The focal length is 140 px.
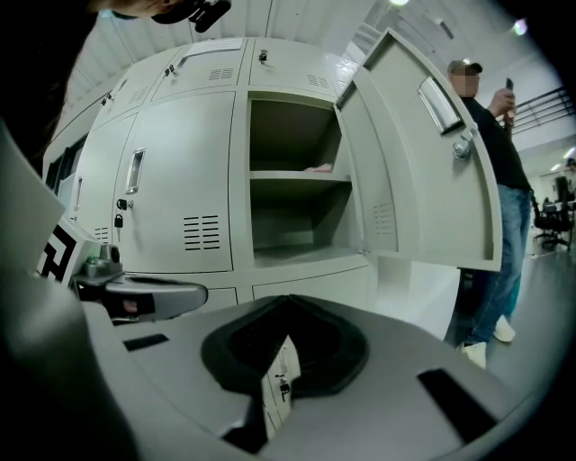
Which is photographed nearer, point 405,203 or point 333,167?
point 405,203

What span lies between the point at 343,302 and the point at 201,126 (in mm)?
496

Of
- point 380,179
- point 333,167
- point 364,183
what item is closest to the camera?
point 380,179

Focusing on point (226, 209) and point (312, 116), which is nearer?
point (226, 209)

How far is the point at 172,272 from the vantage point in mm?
201

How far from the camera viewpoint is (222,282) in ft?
0.722

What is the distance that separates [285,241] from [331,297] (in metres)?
0.429

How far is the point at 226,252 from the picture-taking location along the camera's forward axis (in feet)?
0.741

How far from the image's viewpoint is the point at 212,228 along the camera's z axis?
22.3 cm

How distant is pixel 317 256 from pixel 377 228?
14.9cm

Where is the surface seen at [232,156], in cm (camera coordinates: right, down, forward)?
(-10.8, -14.0, 23.5)

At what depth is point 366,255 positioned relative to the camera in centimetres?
28.7

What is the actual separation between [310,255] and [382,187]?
226mm

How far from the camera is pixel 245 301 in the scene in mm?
228

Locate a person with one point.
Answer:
(509, 164)

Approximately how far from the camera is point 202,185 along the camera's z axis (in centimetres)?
22.1

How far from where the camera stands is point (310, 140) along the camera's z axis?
511 millimetres

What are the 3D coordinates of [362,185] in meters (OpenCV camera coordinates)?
(0.169, -0.097, 0.281)
